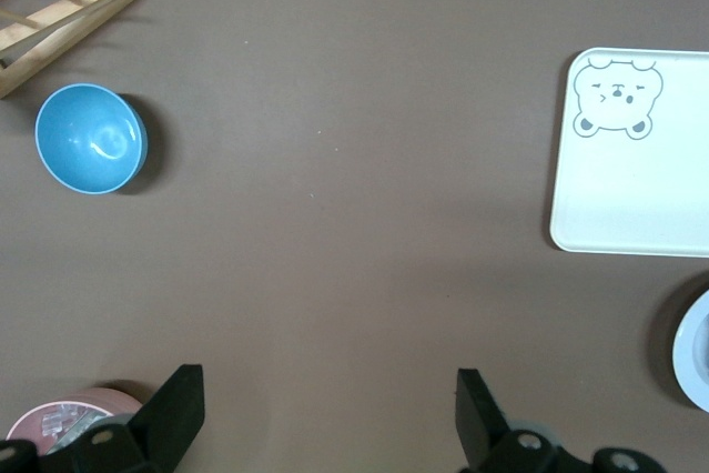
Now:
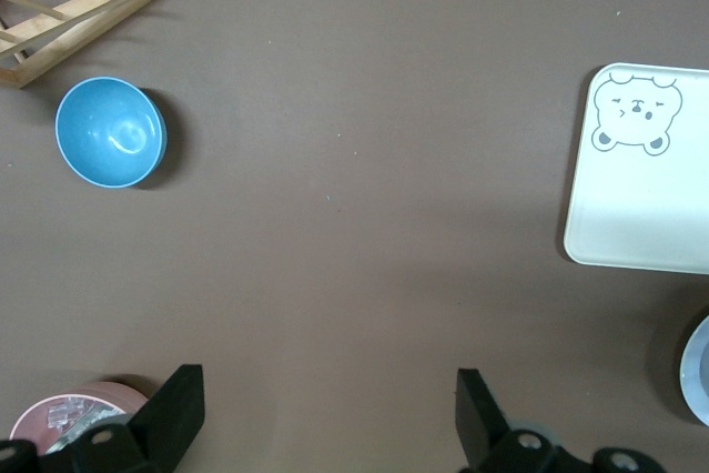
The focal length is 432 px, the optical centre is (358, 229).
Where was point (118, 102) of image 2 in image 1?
[97, 108]
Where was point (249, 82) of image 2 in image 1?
[227, 83]
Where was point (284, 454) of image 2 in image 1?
[280, 454]
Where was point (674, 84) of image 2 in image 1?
[653, 67]
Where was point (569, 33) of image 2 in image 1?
[546, 20]
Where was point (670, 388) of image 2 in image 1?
[665, 372]
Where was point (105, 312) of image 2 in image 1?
[96, 319]
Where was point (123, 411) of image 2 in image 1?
[115, 416]
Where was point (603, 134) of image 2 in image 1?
[584, 120]
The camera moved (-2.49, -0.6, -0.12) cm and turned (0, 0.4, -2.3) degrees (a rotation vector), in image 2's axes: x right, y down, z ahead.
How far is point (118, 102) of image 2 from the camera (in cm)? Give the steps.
Same point in image 1: (97, 108)
Lens distortion: small
Corrected for the turn = (97, 108) rotated by (0, -0.4, 2.3) degrees = (98, 97)
Disparity in x = 98 - 118 = -20 px
Pixels from centre = 98 - 358 = -260 px
Depth = (focal length × move right - pixels from centre × move ahead) / disparity = (432 × (-2.49) - (-260) × (-0.12)) / (-20) = (-1075.68 - 31.2) / (-20) = -1106.88 / (-20) = 55.3 cm
